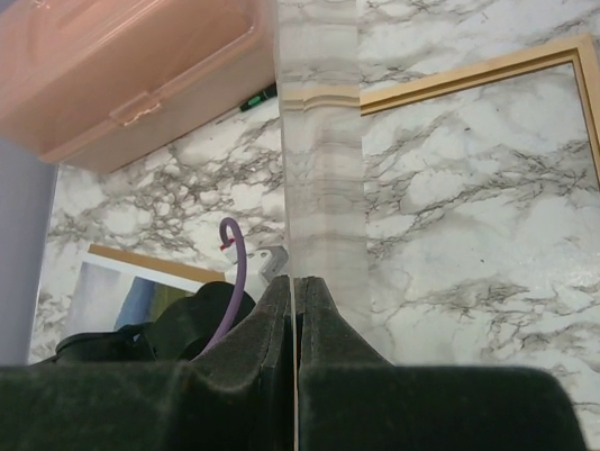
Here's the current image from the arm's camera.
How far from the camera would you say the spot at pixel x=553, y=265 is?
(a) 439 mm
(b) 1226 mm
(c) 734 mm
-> a
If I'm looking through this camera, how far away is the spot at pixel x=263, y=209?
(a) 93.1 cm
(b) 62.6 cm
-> b
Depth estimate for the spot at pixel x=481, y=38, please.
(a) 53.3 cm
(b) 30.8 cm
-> a
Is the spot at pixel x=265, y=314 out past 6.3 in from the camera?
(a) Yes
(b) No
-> b
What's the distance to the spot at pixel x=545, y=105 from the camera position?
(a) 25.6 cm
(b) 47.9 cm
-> b
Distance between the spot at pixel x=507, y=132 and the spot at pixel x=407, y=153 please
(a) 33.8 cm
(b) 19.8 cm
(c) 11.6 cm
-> c
